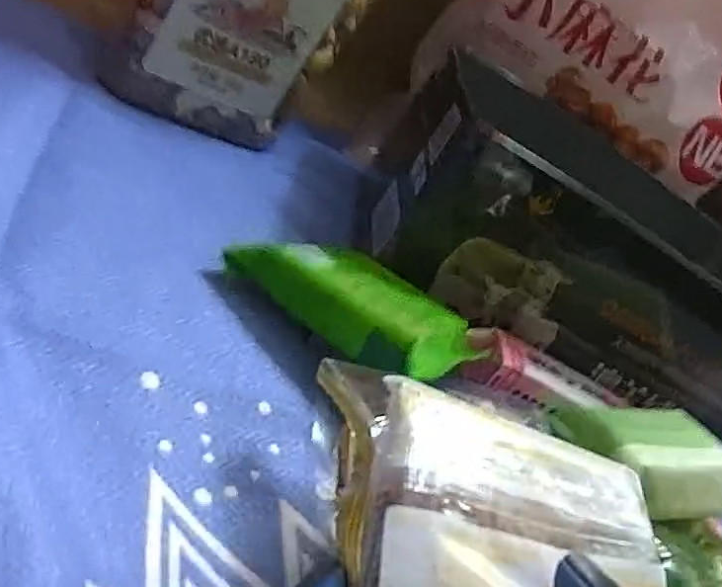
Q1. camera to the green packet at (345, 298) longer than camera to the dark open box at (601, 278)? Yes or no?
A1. no

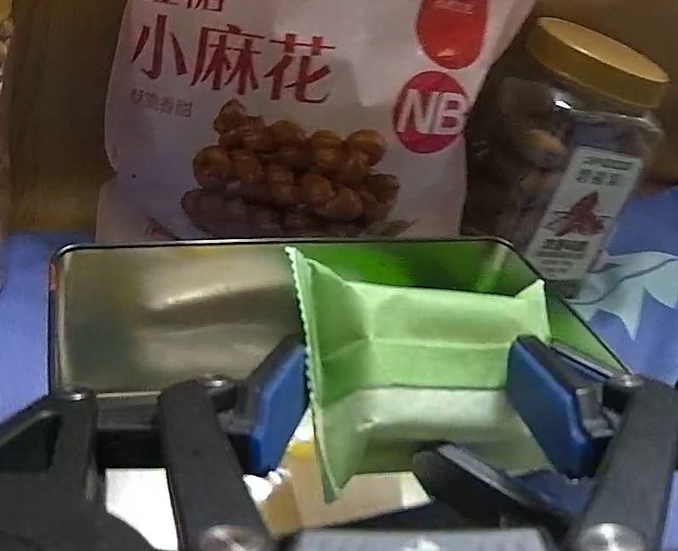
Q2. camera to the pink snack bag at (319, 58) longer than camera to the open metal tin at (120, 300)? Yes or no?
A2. yes

